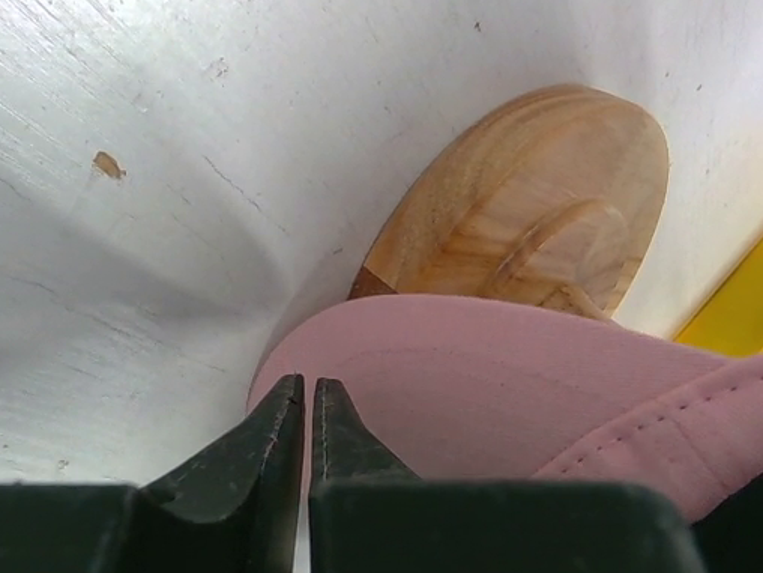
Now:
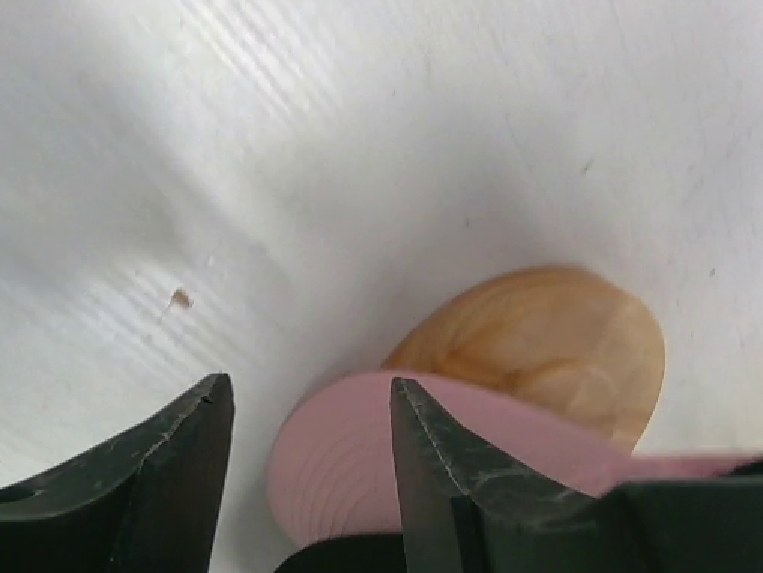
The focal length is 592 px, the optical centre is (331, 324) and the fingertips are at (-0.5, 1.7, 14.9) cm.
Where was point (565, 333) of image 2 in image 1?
[587, 166]
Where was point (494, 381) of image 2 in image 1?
[514, 240]
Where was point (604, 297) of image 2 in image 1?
[625, 116]
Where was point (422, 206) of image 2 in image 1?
out of view
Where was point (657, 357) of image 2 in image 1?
[661, 184]
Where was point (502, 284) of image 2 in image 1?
[519, 110]
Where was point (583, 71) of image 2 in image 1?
out of view
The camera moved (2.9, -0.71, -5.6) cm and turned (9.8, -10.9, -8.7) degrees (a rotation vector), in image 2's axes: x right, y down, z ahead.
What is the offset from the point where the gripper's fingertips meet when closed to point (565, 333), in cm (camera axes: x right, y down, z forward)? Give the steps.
Match in image 1: (587, 166)
Lens distortion: small
Corrected for the turn = (587, 166) rotated by (-9.8, 10.9, 8.7) degrees = (741, 312)
Shift in x = 741 - 565 = 176 px
Pixels from centre = 741 - 331 = 410 px
Depth = (focal length * move right - pixels from centre * move ahead) / shift = (592 * 2.9 - 410 * (-5.6)) / 176 = (1716.8 - (-2296)) / 176 = 4012.8 / 176 = 22.8 cm
Right of the camera = (x - centre x) * depth / focal length = (565 - 331) * 22.8 / 592 = 9.0 cm
Down from the camera = (y - centre y) * depth / focal length = (333 - 324) * 22.8 / 592 = 0.3 cm
Offset = (right, down, depth) - fingertips = (9.0, 0.3, 22.8) - (-0.5, 1.7, 14.9) = (9.5, -1.4, 7.9) cm
If I closed now, would that point be between the fingertips? no
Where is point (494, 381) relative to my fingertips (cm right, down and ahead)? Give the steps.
Match in image 1: (514, 240)
Lens distortion: small
Corrected for the turn = (514, 240) rotated by (-9.8, 10.9, 8.7) degrees = (649, 379)
Shift in x = 649 - 494 = 155 px
Pixels from centre = 649 - 331 = 318 px
Depth = (focal length * move right - pixels from centre * move ahead) / shift = (592 * 2.9 - 318 * (-5.6)) / 155 = (1716.8 - (-1780.8)) / 155 = 3497.6 / 155 = 22.6 cm
Right of the camera = (x - centre x) * depth / focal length = (494 - 331) * 22.6 / 592 = 6.2 cm
Down from the camera = (y - centre y) * depth / focal length = (381 - 324) * 22.6 / 592 = 2.2 cm
Offset = (right, down, depth) - fingertips = (6.2, 2.2, 22.6) - (-0.5, 1.7, 14.9) = (6.7, 0.5, 7.7) cm
If I closed now, would that point be between the fingertips? no
